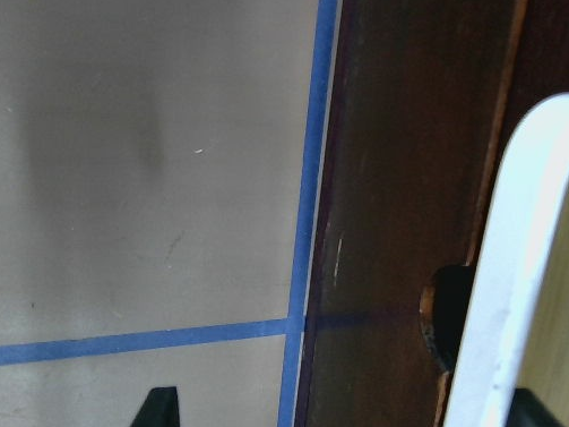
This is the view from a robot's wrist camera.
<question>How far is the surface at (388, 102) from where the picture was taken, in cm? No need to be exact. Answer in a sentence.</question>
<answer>In this image, the depth of the surface at (388, 102) is roughly 22 cm.</answer>
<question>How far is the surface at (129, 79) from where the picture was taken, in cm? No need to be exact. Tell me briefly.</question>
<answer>The surface at (129, 79) sits 24 cm from the camera.</answer>
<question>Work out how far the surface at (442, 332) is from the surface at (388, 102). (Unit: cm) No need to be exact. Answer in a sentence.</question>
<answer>A straight line from the surface at (442, 332) to the surface at (388, 102) would be 9 cm long.</answer>
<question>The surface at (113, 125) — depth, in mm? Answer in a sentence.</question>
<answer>From the lens, the surface at (113, 125) is about 241 mm away.</answer>
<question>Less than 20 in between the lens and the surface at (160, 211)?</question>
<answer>Yes</answer>
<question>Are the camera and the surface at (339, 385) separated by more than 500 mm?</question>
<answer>No</answer>
